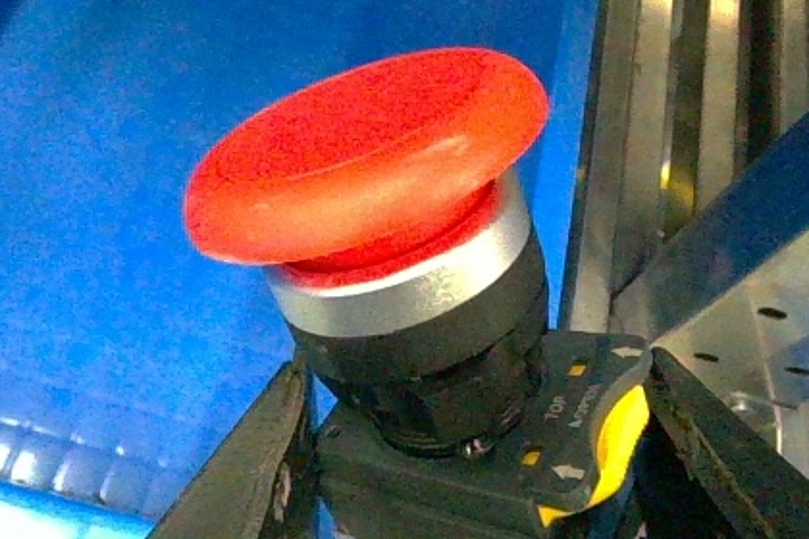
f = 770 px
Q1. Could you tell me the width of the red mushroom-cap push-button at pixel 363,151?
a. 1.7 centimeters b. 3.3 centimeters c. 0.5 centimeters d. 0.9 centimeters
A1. b. 3.3 centimeters

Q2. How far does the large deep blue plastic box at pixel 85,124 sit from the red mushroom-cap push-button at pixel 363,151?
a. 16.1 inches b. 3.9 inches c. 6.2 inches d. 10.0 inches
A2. a. 16.1 inches

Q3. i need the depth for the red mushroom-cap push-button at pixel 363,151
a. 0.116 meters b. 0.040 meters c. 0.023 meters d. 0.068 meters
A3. d. 0.068 meters

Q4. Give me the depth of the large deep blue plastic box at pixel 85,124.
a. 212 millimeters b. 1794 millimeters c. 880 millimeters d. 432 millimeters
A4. d. 432 millimeters

